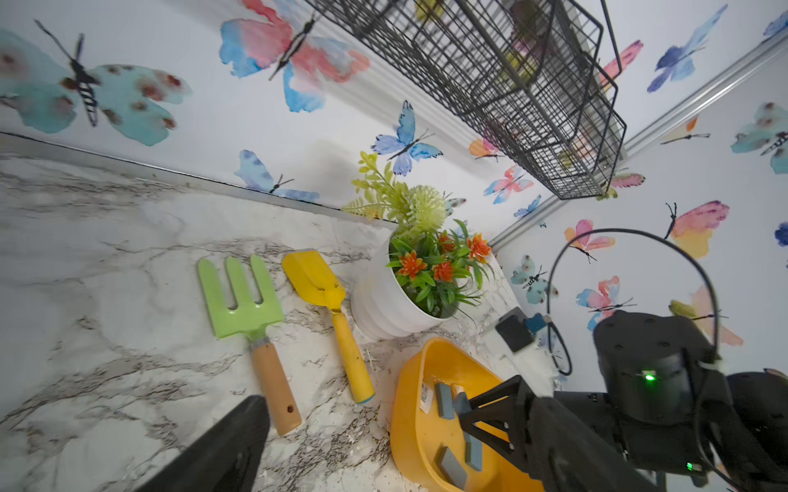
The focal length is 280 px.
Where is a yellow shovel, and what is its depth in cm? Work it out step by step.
Location: (318, 288)
Edge pixels: (299, 252), (374, 390)
Span in pixels = sqrt((374 - 299)^2 + (390 - 252)^2) = 157 px
Physical span: about 19.4 cm
Depth = focal length * physical span / span in pixels = 280 * 19.4 / 157 = 34.6 cm
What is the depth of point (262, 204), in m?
0.397
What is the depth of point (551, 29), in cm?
34.3
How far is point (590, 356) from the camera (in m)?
0.749
